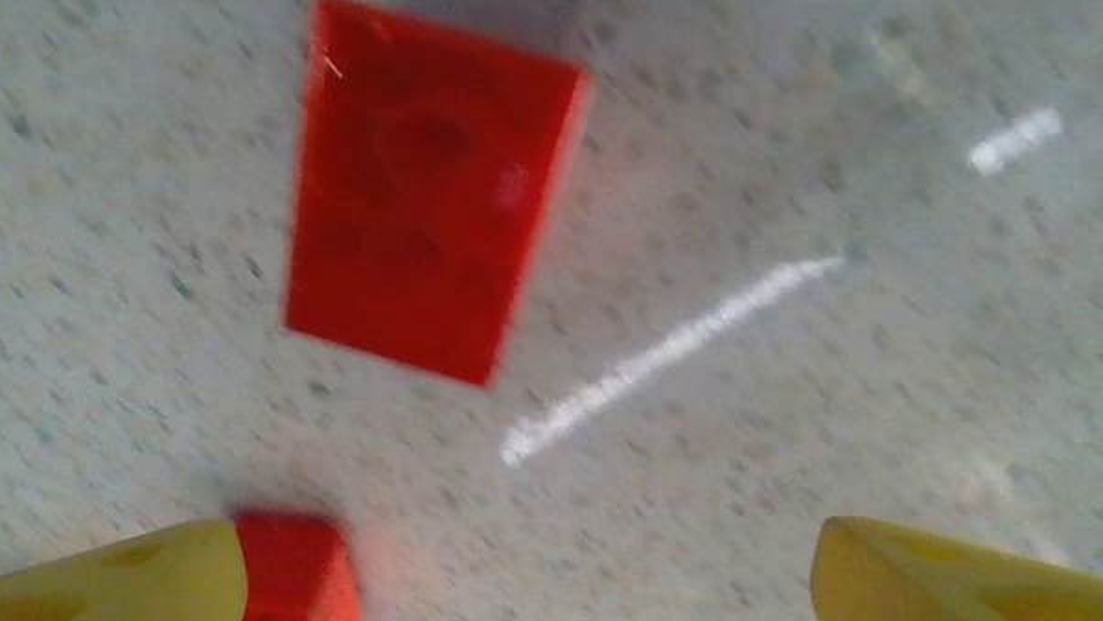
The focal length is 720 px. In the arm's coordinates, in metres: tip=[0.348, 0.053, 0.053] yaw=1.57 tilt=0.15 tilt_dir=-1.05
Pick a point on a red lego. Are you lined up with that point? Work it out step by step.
Red lego: pixel (442, 131)
Spot straight below the gripper: (556, 357)
Offset right in the image ≈ -0.012 m
Offset up in the image ≈ 0.049 m
Image right, in the arm's axes = (cos(yaw), sin(yaw)) = (cos(1.57), sin(1.57)) = (0.001, 1.000)
Image up, in the arm's axes = (-sin(yaw), cos(yaw)) = (-1.000, 0.001)
Move = offset right × image right + offset up × image up = -0.012 × (0.001, 1.000) + 0.049 × (-1.000, 0.001) = (-0.049, -0.012) m
Goal = tip + move = (0.348, 0.053) + (-0.049, -0.012) = (0.299, 0.041) m
Distance to move = √((-0.049)² + (-0.012)²) = 0.050 m
Lined up (within 0.02 m)? 0.050 ≥ 0.02, so no
